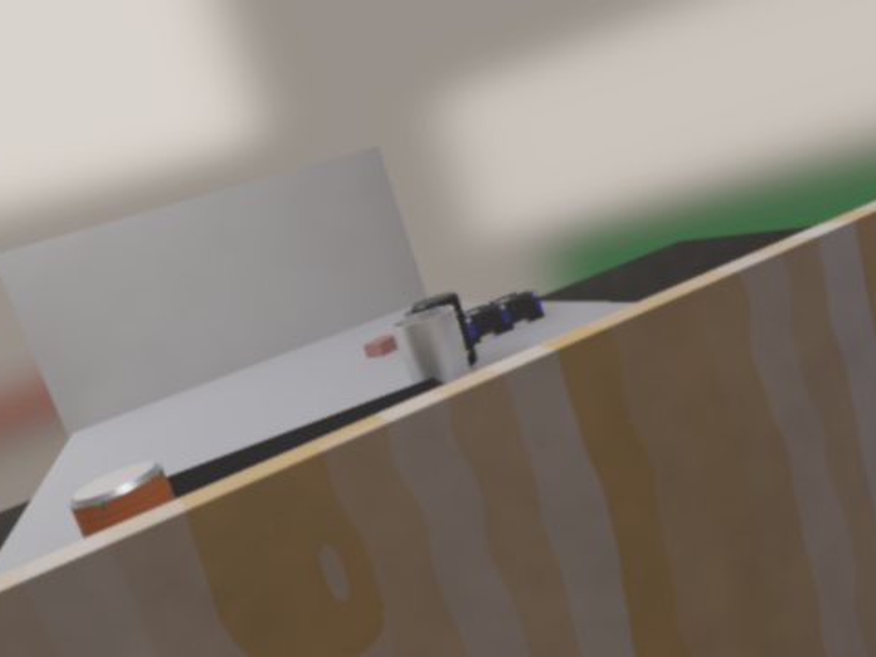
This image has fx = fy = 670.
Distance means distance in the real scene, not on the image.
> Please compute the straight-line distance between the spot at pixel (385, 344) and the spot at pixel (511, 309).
27 cm
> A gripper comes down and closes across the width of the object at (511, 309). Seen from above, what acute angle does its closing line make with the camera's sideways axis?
70 deg
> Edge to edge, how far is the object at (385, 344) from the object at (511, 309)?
15 cm
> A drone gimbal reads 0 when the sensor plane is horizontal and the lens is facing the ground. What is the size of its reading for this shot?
80 deg
